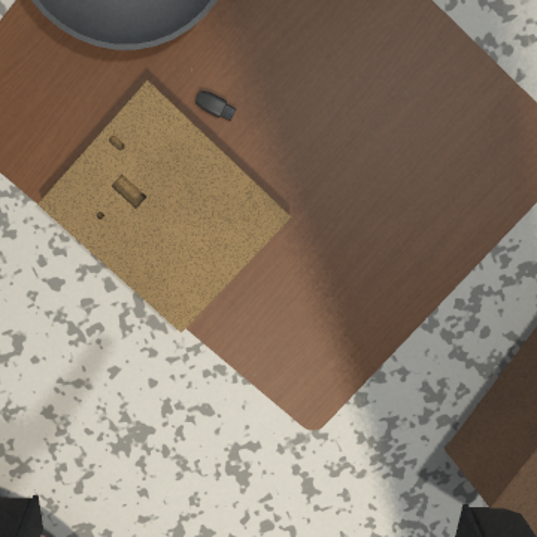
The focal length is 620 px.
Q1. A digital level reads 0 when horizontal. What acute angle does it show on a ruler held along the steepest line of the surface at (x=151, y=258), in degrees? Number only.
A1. 0

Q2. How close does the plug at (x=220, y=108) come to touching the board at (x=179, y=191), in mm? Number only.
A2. 10

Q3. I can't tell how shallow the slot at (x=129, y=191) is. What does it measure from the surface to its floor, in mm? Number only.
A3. 10

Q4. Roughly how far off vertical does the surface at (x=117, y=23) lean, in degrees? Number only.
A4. 55

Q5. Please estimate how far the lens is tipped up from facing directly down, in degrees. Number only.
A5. 10

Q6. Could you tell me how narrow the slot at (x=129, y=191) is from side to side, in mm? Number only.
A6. 10

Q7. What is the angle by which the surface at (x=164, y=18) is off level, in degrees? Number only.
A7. 38

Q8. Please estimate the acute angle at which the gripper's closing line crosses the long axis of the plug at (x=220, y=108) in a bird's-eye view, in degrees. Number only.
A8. 26

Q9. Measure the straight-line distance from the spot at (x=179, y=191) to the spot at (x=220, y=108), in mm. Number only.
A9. 56

